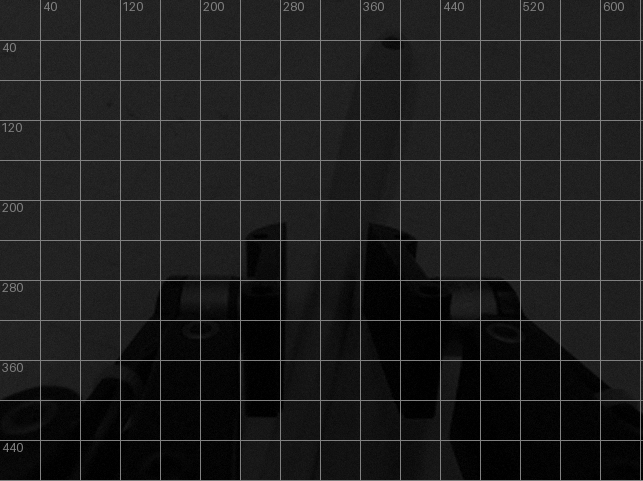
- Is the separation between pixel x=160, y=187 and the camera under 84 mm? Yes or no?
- No
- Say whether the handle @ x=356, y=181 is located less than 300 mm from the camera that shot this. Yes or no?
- Yes
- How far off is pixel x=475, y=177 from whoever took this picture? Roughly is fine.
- Around 134 mm
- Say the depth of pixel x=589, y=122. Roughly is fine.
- Around 149 mm
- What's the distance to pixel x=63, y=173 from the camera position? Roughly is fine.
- Around 123 mm
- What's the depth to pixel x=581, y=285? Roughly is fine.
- Around 120 mm
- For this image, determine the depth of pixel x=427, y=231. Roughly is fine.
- Around 124 mm
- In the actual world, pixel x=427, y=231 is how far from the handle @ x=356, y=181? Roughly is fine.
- Around 24 mm
